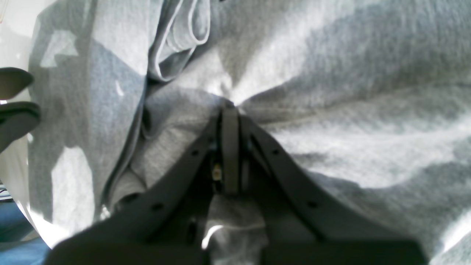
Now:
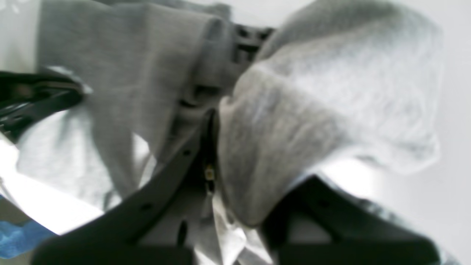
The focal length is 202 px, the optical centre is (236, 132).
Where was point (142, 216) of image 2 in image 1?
on the gripper
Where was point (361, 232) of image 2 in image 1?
on the gripper
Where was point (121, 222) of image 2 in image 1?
on the gripper
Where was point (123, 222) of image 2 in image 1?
on the gripper
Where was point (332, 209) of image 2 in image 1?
on the gripper
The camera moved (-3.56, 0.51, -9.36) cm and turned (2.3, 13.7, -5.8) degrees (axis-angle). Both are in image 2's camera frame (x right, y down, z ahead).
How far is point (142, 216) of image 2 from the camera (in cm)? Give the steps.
In image 1: it moves with the camera, so can't triangulate
Depth: about 5.4 cm
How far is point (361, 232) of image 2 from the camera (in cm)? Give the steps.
In image 1: it moves with the camera, so can't triangulate
Depth: about 4.9 cm
